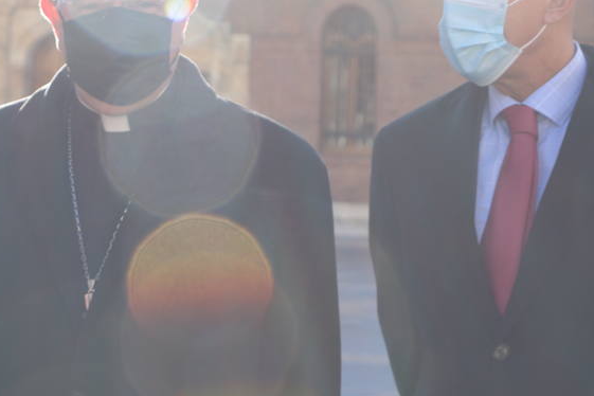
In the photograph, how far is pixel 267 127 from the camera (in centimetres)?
368

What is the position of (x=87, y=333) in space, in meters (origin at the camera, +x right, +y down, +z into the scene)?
(-0.39, 0.25, 3.49)

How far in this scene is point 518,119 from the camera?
13.2 ft

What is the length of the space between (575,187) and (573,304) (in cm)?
25

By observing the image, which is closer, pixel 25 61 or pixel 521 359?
pixel 521 359

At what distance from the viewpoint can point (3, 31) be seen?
32.8m

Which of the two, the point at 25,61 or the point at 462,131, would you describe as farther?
the point at 25,61

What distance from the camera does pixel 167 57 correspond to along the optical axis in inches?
143

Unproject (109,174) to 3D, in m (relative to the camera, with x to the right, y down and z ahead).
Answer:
(-0.37, -0.05, 3.67)

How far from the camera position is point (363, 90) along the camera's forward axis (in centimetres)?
3206

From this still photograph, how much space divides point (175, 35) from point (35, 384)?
2.39ft

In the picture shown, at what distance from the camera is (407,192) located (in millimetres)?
4040

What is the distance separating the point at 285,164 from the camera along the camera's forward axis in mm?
3644

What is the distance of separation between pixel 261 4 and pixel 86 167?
28907 mm

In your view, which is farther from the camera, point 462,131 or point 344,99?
point 344,99

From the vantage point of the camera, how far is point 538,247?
151 inches

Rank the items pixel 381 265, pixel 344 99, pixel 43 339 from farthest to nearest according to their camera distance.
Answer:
pixel 344 99 → pixel 381 265 → pixel 43 339

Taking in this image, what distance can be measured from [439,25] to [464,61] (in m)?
0.16

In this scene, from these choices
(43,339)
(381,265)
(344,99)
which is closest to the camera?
(43,339)

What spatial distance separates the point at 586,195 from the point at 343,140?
28.2 metres

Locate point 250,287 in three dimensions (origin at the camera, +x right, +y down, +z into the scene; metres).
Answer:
(-0.09, 0.17, 3.59)

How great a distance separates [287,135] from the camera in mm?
3730

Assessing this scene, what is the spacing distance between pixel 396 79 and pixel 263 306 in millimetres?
28118
